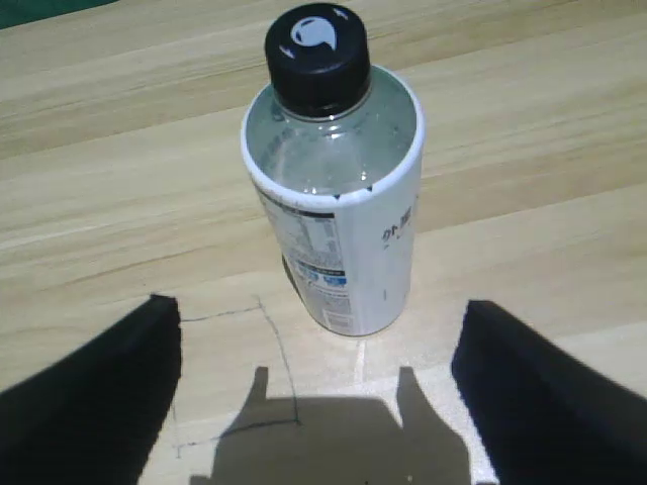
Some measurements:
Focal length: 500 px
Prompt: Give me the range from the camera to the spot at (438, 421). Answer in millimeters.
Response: Estimated at 263 millimeters.

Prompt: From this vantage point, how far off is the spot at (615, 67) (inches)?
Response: Maybe 14.2 inches.

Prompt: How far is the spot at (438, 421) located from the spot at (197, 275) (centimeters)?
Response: Roughly 16.8 centimeters.

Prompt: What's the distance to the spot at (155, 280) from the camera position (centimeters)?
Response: That's 32.3 centimeters.

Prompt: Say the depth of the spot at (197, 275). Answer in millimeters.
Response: Roughly 321 millimeters.

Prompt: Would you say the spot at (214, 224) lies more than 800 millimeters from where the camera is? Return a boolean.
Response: False

